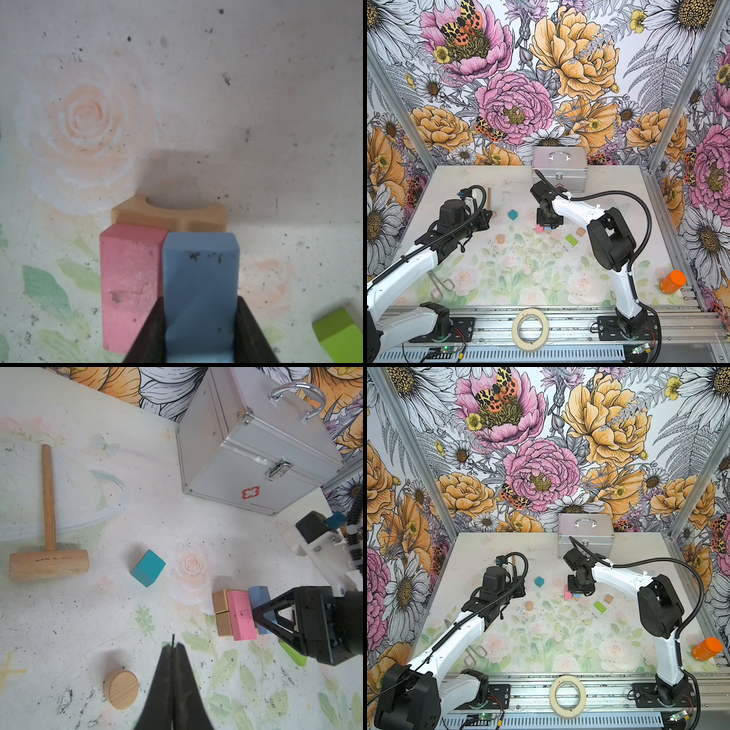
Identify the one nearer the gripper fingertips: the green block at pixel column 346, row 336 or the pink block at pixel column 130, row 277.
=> the pink block
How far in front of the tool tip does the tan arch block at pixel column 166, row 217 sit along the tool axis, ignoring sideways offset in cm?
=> ~2.4 cm
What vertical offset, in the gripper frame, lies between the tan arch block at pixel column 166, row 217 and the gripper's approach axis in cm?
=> up: 3.2 cm
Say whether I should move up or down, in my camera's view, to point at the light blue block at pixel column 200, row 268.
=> up
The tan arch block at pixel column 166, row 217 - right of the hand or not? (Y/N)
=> N
